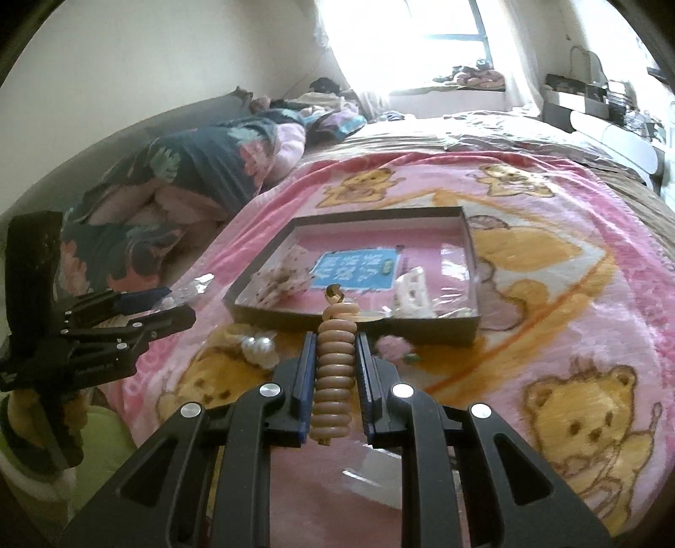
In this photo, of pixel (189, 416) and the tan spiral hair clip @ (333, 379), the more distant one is the tan spiral hair clip @ (333, 379).
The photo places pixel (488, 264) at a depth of 30 centimeters.
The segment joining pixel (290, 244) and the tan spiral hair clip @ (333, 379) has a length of 37 centimeters.
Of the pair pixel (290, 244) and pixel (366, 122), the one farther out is pixel (366, 122).
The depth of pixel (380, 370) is 9 centimeters.
